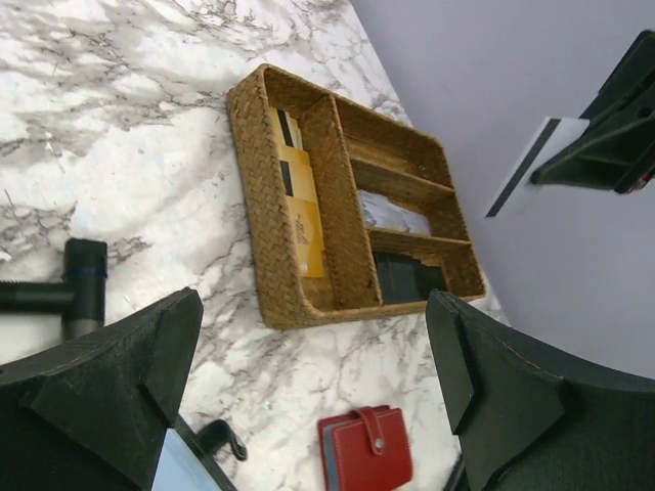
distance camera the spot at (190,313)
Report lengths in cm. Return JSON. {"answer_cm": 14}
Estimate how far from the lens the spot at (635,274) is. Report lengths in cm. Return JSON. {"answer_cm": 63}
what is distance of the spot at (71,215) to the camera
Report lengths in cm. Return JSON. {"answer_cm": 28}
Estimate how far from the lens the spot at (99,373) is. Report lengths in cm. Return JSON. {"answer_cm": 9}
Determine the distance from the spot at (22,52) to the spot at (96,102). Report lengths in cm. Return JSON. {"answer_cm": 5}
